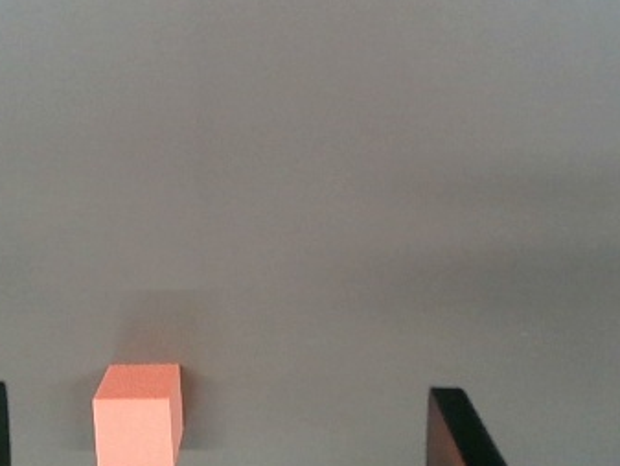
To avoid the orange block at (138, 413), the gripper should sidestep right.
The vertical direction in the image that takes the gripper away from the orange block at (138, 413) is up.
